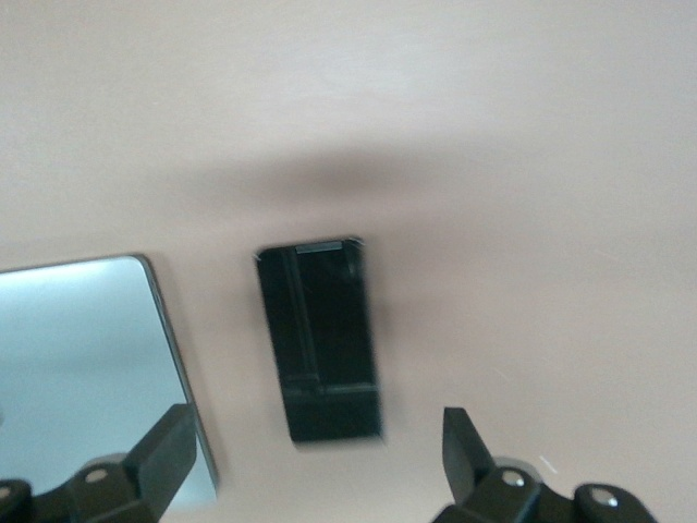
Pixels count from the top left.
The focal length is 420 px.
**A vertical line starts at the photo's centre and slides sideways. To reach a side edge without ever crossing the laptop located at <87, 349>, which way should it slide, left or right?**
right

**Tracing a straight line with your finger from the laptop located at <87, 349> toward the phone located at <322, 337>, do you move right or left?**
right

